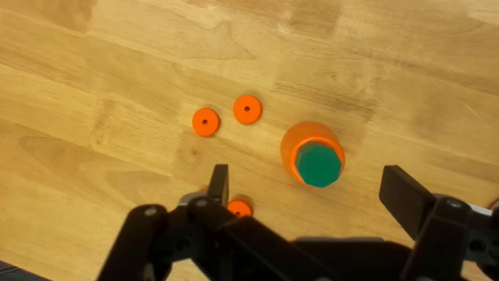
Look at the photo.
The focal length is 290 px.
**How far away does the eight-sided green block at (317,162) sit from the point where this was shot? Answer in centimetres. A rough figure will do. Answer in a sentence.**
It's about 27 cm away.

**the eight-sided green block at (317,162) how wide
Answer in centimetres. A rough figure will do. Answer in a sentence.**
It measures about 4 cm.

